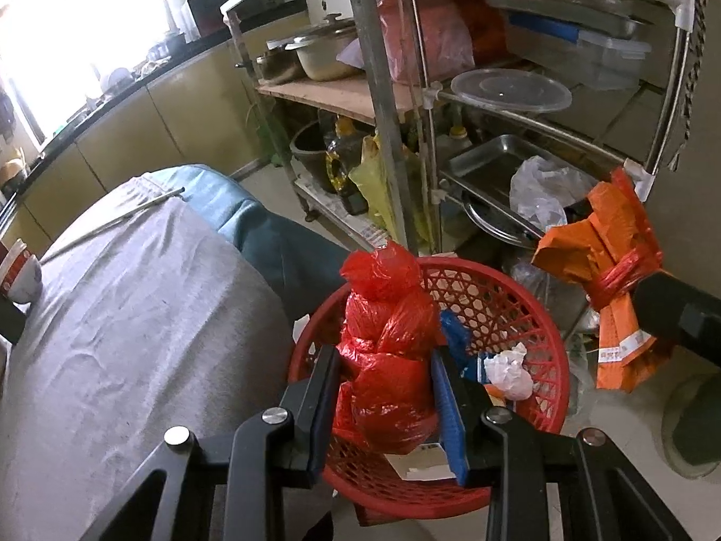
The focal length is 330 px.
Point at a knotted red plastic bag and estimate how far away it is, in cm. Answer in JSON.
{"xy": [387, 358], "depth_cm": 11.2}
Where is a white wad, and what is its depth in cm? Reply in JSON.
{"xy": [510, 368], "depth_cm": 26.5}
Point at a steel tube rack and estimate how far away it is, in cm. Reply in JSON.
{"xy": [425, 92], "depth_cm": 40.7}
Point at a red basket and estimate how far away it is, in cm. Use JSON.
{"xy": [531, 331], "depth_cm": 27.5}
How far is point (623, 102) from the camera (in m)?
0.363
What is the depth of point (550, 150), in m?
0.544
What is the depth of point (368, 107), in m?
0.503
